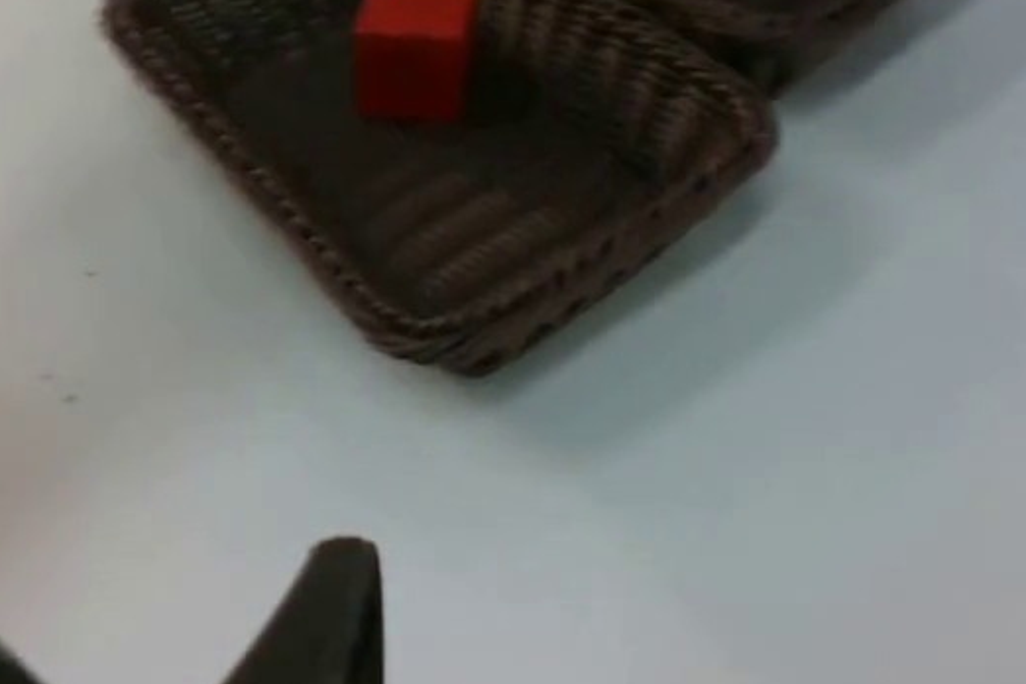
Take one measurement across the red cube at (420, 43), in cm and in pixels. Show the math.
True span ≈ 5.4 cm
Edges: (353, 36), (472, 49)
Apparent span = √((472 − 353)² + (49 − 36)²) = 120 px
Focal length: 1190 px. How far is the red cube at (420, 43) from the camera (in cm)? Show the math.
Depth = focal length × true span / apparent span = 1190 × 5.4 / 120 = 53.5 cm
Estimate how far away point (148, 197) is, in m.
0.571
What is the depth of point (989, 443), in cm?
45.0
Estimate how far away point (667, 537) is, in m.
0.433
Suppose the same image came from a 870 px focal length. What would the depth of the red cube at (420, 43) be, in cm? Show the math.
Depth = focal length × true span / apparent span = 870 × 5.4 / 120 = 39.1 cm
